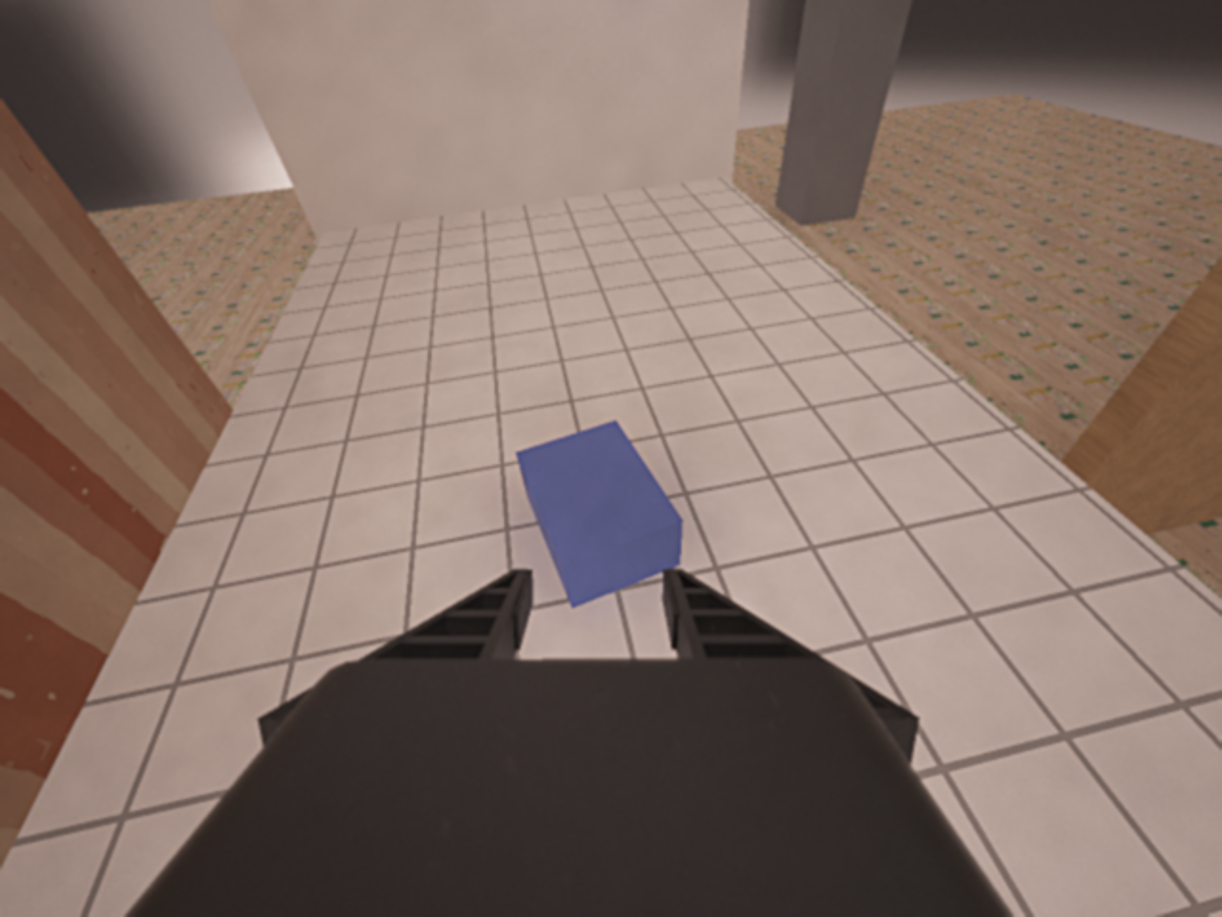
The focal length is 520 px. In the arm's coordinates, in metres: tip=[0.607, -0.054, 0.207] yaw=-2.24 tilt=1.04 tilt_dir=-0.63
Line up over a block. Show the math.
Block: at (600, 512)
Where the gripper would land if lowered straight down: (619, 725)
Gap right in the image ≈ -0.007 m
Gap up in the image ≈ 0.086 m
Image right, in the arm's axes = (cos(yaw), sin(yaw)) = (cos(-2.24), sin(-2.24)) = (-0.620, -0.784)
Image up, in the arm's axes = (-sin(yaw), cos(yaw)) = (0.784, -0.620)
Move = gap right · image right + gap up · image up = -0.007 · (-0.620, -0.784) + 0.086 · (0.784, -0.620) = (0.072, -0.048) m
Goal = tip + move = (0.607, -0.054) + (0.072, -0.048) = (0.679, -0.102) m
Length of the move = √(0.072² + (-0.048)²) = 0.087 m
Lined up before moving (within 0.02 m)? 0.087 ≥ 0.02, so no
